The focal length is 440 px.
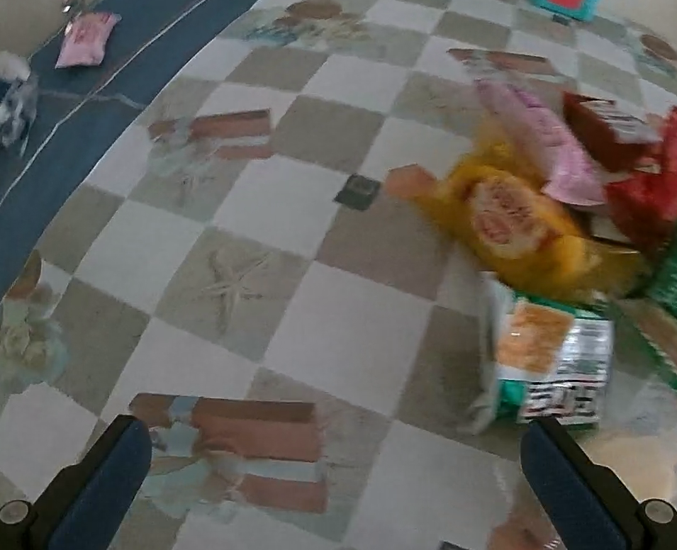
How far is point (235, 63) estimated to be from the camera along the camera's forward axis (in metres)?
0.32

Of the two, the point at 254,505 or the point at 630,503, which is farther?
the point at 254,505

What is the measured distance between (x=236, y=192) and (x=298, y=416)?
5.32 inches

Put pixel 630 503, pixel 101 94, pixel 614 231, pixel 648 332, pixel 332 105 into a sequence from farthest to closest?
pixel 101 94 > pixel 332 105 > pixel 614 231 > pixel 648 332 > pixel 630 503

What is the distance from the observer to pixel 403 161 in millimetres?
257

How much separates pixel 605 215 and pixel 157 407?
0.864ft

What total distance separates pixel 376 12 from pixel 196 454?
1.259ft

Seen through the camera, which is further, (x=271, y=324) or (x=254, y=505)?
(x=271, y=324)

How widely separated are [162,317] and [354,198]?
0.12 meters

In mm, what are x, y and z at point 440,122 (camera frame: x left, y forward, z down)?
(-68, 274, -103)

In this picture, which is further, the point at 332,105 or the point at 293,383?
the point at 332,105

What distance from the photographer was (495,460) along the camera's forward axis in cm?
17.2

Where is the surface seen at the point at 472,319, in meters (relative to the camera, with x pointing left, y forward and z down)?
(-0.066, 0.206, 0.021)

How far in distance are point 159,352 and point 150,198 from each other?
0.341 ft

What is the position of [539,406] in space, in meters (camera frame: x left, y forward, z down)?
(-0.081, 0.155, 0.052)

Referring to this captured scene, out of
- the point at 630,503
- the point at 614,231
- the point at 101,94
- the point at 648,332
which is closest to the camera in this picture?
the point at 630,503

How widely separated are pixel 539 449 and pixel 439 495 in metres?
0.09

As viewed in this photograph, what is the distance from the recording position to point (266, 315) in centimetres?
21.1

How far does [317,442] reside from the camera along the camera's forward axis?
18.0 cm

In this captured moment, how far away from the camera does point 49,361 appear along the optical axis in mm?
201

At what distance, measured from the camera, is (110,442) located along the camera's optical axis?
0.274 feet

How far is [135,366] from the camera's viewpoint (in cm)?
19.9

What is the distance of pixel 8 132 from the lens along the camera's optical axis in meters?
0.27
